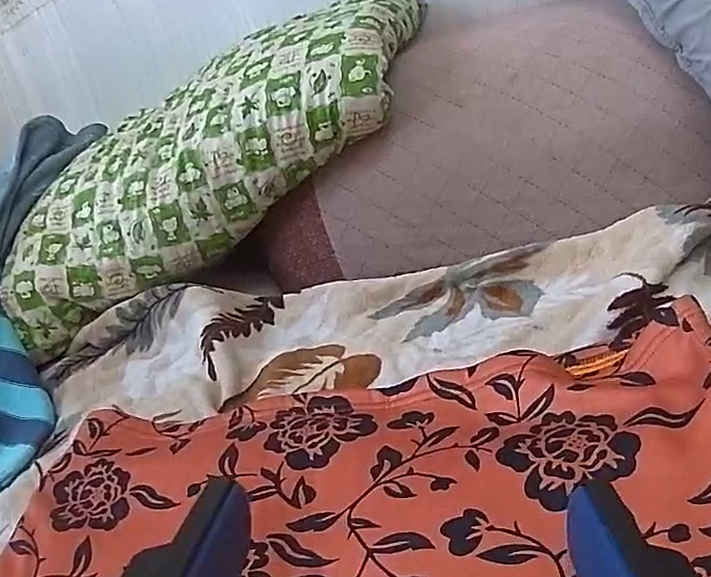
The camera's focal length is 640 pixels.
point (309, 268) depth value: 28 inches
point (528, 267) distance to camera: 21 inches
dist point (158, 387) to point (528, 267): 14 inches
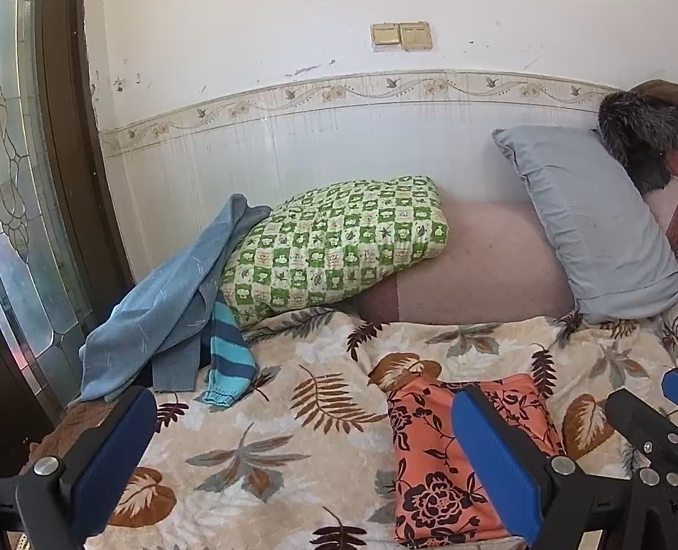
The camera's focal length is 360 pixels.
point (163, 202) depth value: 46 inches
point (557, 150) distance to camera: 31 inches
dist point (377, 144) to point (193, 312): 28 inches
